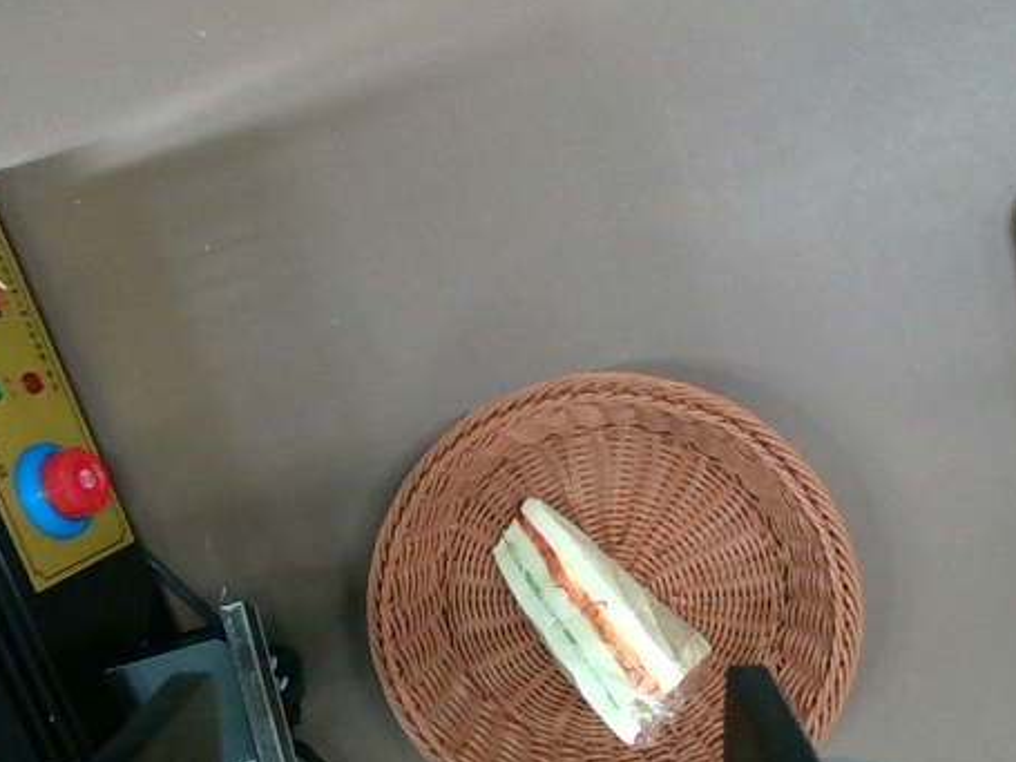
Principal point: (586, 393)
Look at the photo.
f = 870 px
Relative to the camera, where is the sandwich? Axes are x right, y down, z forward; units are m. 0.007, 0.124, 0.479
